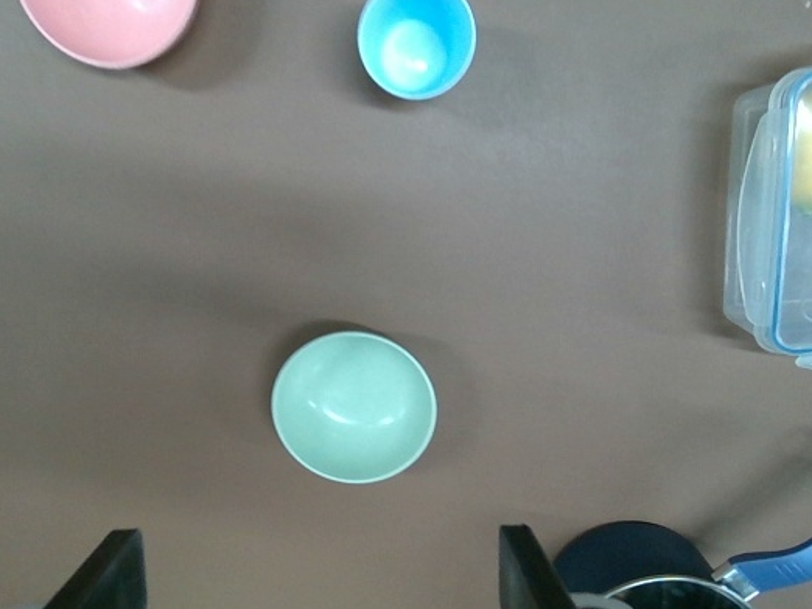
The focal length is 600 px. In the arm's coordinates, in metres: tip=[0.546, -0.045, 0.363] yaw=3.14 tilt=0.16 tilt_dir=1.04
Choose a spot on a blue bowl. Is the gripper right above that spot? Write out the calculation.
Blue bowl: at (416, 36)
Where the gripper would land: (380, 276)
Offset right in the picture ≈ 0.029 m
Offset up in the picture ≈ 0.191 m
Picture right, in the arm's axes = (cos(yaw), sin(yaw)) = (cos(3.14), sin(3.14)) = (-1.000, 0.002)
Picture up, in the arm's axes = (-sin(yaw), cos(yaw)) = (-0.002, -1.000)
Move = offset right · picture right + offset up · picture up = 0.029 · (-1.000, 0.002) + 0.191 · (-0.002, -1.000) = (-0.029, -0.191) m
Goal = tip + move = (0.546, -0.045) + (-0.029, -0.191) = (0.517, -0.236) m
Distance to move = √((-0.029)² + (-0.191)²) = 0.193 m
Lined up (within 0.02 m)? 0.193 ≥ 0.02, so no
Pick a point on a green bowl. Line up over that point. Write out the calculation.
Green bowl: at (353, 398)
Where the gripper would land: (380, 276)
Offset right in the picture ≈ -0.025 m
Offset up in the picture ≈ -0.110 m
Picture right, in the arm's axes = (cos(yaw), sin(yaw)) = (cos(3.14), sin(3.14)) = (-1.000, 0.002)
Picture up, in the arm's axes = (-sin(yaw), cos(yaw)) = (-0.002, -1.000)
Move = offset right · picture right + offset up · picture up = -0.025 · (-1.000, 0.002) + (-0.110) · (-0.002, -1.000) = (0.025, 0.110) m
Goal = tip + move = (0.546, -0.045) + (0.025, 0.110) = (0.571, 0.065) m
Distance to move = √(0.025² + 0.110²) = 0.113 m
Lined up before the move (within 0.02 m)? 0.113 ≥ 0.02, so no
